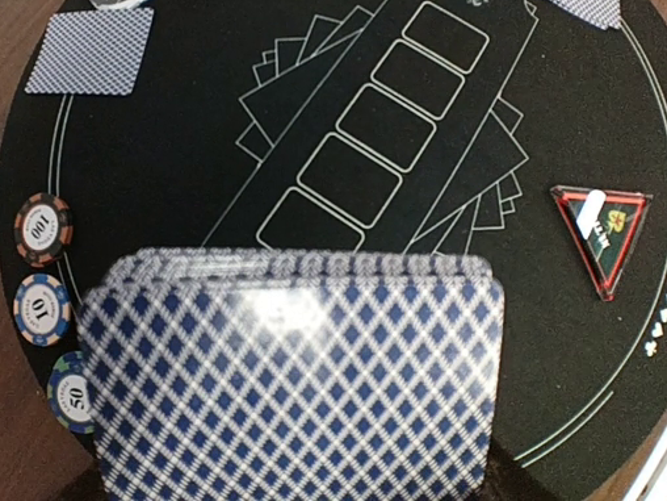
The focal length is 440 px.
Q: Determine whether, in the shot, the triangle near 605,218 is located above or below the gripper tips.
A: Above.
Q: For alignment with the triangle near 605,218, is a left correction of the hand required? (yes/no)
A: No.
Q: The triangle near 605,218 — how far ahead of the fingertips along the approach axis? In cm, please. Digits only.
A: 12.2
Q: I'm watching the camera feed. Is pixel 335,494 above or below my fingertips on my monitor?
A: Below.
